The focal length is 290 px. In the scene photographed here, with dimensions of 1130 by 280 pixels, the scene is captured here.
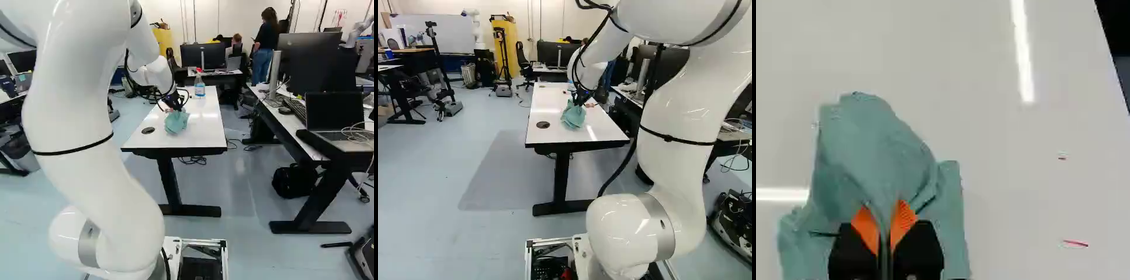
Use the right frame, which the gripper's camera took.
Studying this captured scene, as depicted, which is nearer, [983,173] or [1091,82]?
[983,173]

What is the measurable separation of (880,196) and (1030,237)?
0.662ft

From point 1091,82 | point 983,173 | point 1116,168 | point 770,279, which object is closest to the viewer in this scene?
point 770,279

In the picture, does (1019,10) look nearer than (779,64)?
No

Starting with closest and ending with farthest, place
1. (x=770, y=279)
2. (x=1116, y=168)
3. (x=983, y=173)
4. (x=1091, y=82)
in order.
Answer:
1. (x=770, y=279)
2. (x=983, y=173)
3. (x=1116, y=168)
4. (x=1091, y=82)

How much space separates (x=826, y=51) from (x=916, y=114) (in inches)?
5.53

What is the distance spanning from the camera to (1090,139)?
0.371m

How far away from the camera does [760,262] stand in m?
0.250

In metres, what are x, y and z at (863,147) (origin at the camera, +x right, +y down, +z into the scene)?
(-0.049, 0.005, 0.180)

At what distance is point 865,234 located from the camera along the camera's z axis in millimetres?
146

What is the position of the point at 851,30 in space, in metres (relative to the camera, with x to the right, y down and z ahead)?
(-0.117, -0.141, 0.374)

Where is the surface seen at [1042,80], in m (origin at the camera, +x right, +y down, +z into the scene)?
(0.116, -0.070, 0.392)

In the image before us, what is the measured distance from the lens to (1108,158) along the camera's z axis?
0.366 metres

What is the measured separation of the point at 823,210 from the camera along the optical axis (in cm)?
18.0

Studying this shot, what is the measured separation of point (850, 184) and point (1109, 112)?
1.095ft

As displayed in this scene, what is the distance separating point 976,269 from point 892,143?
174 mm

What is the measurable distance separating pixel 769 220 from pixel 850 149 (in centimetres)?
16.6

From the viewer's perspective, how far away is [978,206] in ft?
1.035

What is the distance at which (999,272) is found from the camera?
0.964 feet

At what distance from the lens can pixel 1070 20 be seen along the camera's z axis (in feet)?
1.428

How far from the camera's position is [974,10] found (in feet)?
1.370

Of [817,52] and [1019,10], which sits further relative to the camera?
[1019,10]

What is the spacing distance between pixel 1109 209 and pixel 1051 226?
2.63 inches
